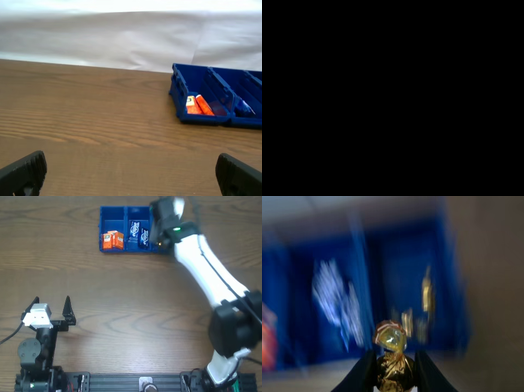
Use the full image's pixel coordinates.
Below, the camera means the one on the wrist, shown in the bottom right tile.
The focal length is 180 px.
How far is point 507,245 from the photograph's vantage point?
27.6 cm

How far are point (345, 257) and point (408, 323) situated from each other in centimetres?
13.4

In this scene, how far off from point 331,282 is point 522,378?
11.50 inches

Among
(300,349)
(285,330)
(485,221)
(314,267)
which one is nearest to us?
(285,330)

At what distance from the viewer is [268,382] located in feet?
0.886

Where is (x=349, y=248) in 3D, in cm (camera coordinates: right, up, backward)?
(-5.9, 6.2, -24.6)

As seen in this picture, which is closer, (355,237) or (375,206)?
(355,237)

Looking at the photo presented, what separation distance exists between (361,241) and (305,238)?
16.9 centimetres

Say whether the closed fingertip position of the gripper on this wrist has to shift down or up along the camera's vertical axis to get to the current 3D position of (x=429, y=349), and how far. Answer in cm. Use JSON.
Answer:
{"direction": "down", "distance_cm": 4.4}

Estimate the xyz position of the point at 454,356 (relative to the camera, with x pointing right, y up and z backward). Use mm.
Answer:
(86, -88, -245)

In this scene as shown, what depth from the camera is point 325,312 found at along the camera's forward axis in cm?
25.8

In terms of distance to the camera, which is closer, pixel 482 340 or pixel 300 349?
pixel 300 349

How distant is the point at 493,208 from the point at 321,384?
39.1 centimetres

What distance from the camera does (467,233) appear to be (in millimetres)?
290

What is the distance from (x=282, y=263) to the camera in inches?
8.80

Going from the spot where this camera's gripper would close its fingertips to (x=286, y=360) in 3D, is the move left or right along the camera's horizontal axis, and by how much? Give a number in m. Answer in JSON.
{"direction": "left", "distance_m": 0.122}

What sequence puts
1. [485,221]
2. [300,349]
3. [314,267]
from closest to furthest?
1. [300,349]
2. [314,267]
3. [485,221]

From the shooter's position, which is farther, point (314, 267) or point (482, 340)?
point (314, 267)

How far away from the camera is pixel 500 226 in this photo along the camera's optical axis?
0.286m

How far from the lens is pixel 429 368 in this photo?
6.9cm

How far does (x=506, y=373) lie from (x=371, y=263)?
9.03 inches

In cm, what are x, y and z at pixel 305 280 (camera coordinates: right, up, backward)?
(-12.1, 1.9, -25.3)

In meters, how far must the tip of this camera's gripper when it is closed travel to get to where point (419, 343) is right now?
0.160

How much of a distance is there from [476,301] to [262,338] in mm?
310

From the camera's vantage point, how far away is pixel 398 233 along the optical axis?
0.741 ft

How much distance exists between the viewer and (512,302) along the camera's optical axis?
25.3 centimetres

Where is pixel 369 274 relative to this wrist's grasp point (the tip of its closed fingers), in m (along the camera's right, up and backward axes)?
(-0.031, 0.054, -0.107)
